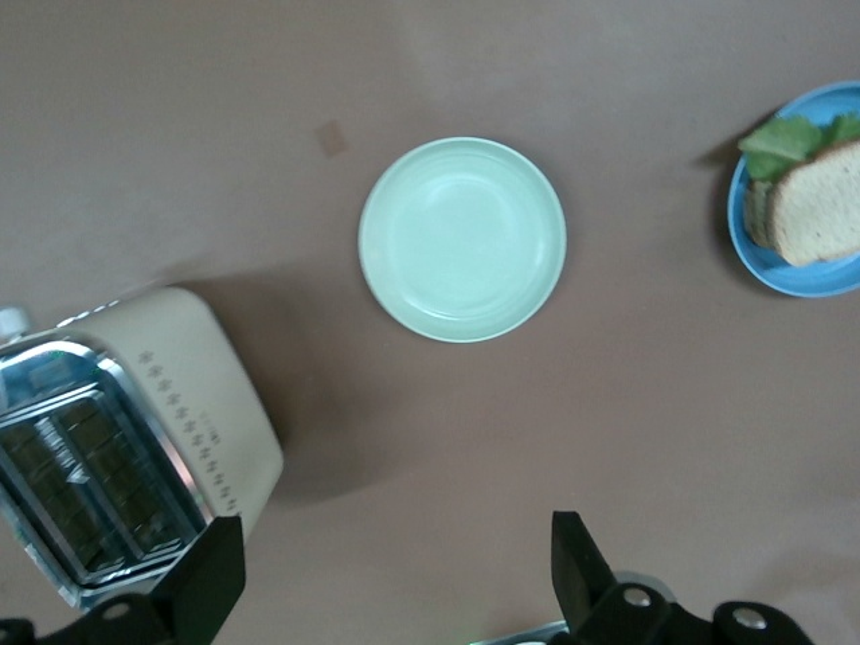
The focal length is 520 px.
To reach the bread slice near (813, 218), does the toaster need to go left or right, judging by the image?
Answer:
right
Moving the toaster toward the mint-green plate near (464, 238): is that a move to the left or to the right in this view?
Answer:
right
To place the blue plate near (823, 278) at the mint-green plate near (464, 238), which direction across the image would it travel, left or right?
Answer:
left
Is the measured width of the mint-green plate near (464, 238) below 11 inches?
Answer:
yes
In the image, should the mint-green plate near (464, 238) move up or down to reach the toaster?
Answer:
down
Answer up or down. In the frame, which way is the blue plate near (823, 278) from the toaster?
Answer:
up
